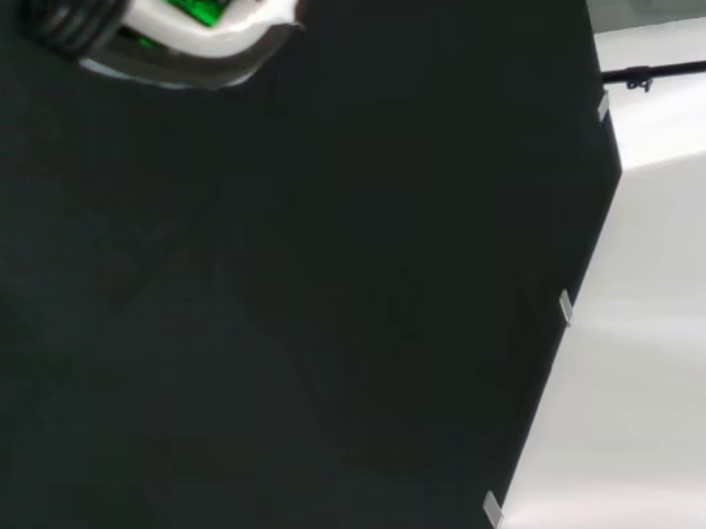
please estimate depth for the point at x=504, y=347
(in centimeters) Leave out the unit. 78.3
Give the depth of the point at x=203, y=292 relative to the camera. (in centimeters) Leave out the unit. 44.1
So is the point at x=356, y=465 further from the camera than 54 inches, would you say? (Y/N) N
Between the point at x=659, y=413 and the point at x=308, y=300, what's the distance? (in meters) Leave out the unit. 0.437
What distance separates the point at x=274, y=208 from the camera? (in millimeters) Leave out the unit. 486
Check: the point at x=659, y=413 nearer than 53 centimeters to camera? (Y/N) N
